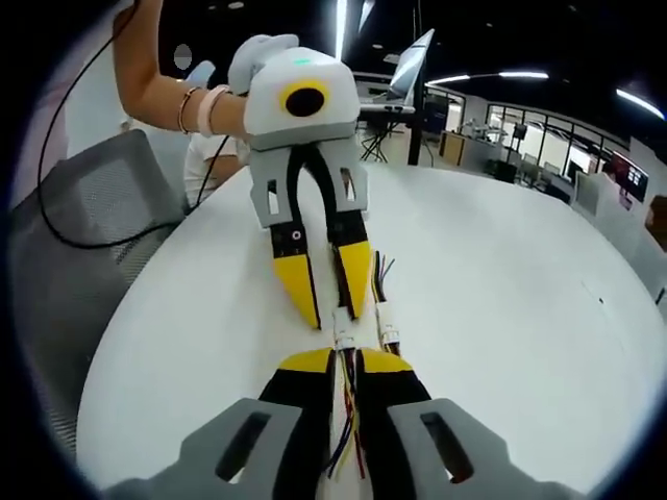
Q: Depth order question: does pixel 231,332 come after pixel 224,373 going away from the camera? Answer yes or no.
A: Yes
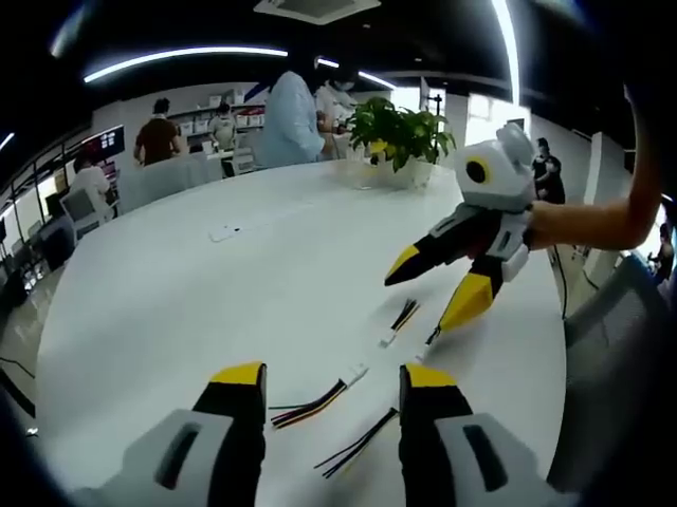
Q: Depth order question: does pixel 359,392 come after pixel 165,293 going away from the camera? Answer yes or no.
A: No
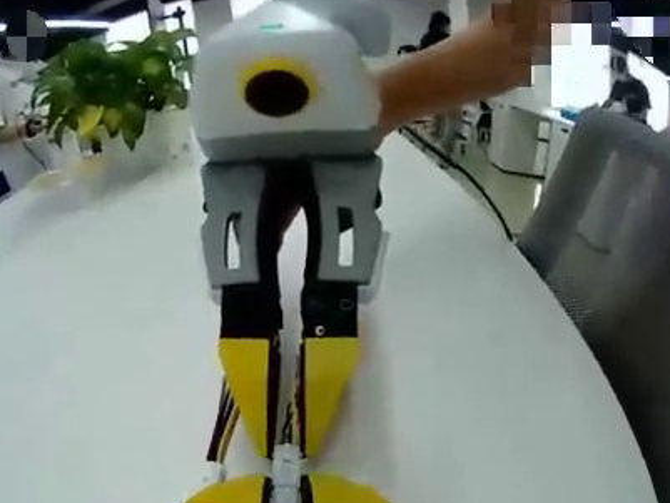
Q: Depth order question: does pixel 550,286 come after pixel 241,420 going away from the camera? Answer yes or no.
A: Yes
